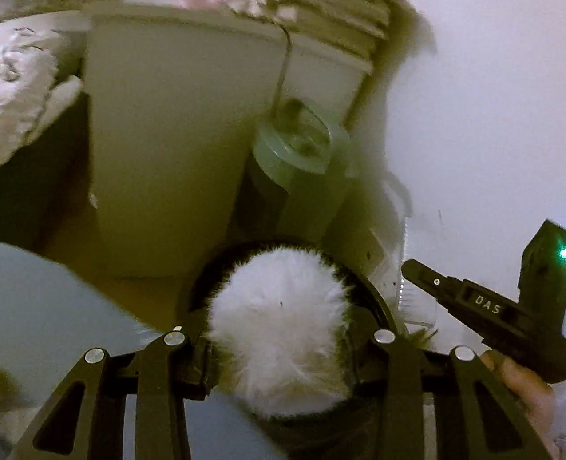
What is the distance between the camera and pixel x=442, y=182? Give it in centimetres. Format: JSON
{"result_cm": 41.3}
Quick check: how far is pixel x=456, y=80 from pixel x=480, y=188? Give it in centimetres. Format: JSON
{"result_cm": 19.8}
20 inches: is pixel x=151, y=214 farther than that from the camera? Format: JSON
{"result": true}
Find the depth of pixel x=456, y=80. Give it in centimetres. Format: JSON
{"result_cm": 35.8}
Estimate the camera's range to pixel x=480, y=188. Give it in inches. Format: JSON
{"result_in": 13.6}
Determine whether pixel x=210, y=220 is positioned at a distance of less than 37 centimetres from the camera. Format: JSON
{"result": false}
